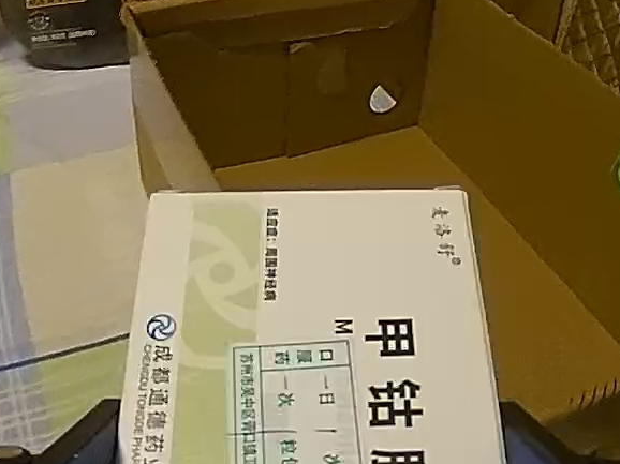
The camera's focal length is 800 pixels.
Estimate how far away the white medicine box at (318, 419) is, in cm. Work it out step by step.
Actual size ≈ 6.6 cm
Edges: (121, 414), (499, 424)
Size in the image = √((499 − 121)² + (424 − 414)²) = 378 px
Distance = focal length × actual size ÷ size in the image = 800 × 6.6 ÷ 378 = 14.0 cm
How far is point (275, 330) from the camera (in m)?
0.147
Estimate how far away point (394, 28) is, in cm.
52.3
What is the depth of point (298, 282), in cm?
15.4
